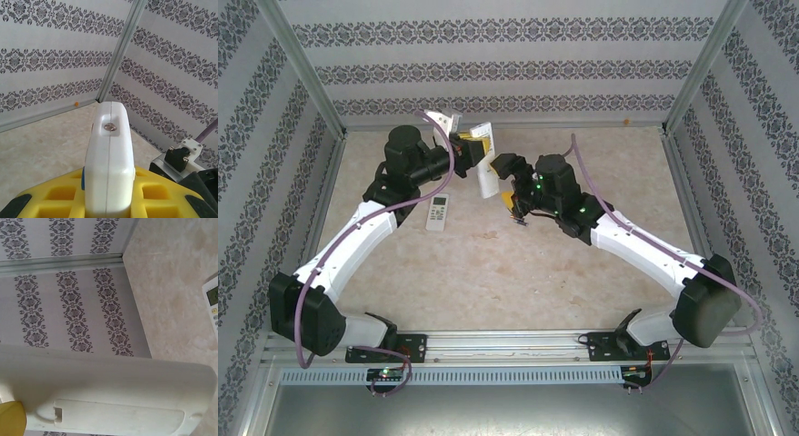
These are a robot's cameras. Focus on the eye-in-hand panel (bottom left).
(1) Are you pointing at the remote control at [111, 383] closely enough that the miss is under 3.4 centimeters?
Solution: Yes.
